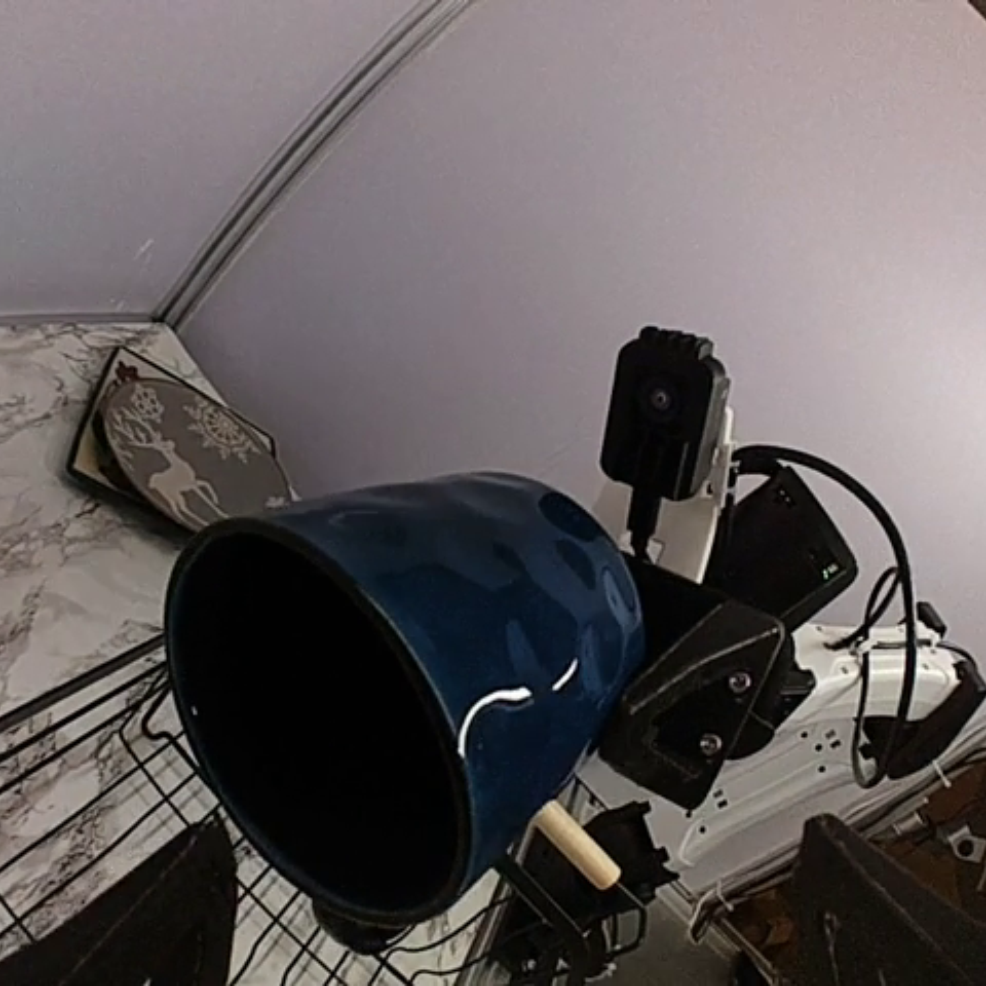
How far past the fingertips, in the pointing direction, is the dark blue mug? Give it in cm.
It's 2.1 centimetres.
What is the two-direction offset between the gripper axis and the dark blue mug? Give it in cm.
Roughly 1.7 centimetres left and 2.3 centimetres up.
